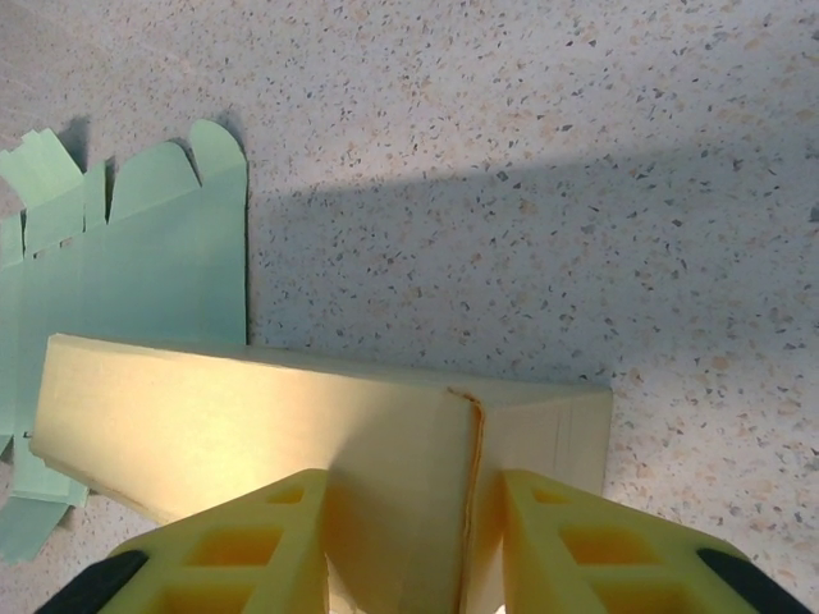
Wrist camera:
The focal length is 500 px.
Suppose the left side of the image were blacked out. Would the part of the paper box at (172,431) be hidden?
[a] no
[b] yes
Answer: b
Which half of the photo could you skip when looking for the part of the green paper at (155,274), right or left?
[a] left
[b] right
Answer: b
